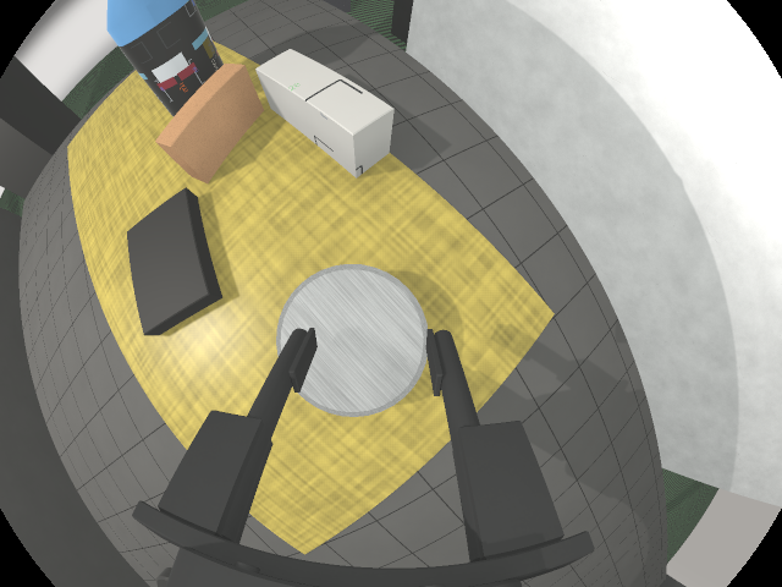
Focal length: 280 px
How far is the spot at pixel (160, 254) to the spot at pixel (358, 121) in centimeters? 16.9
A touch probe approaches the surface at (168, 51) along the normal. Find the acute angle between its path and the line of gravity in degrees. 90
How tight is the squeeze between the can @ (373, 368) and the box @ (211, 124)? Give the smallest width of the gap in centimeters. 13.4
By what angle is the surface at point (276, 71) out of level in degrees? 1
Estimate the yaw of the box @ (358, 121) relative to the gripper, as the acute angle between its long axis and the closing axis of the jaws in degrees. 44
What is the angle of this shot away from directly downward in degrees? 9
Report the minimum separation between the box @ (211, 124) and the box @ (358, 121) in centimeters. 0.7
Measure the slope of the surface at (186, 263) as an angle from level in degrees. 0
